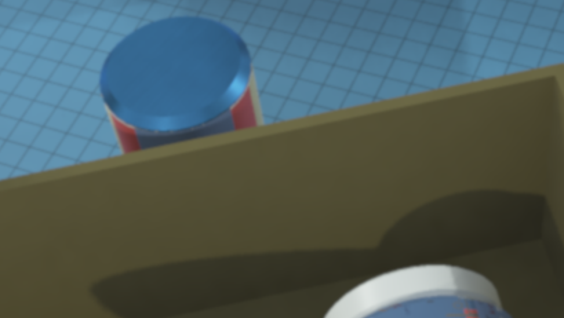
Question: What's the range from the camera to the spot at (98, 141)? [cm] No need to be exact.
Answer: About 68 cm

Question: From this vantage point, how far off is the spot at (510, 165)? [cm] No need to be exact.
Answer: About 56 cm

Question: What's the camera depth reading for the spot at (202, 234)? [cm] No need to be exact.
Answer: About 56 cm

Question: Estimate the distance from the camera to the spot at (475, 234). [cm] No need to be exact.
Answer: About 59 cm

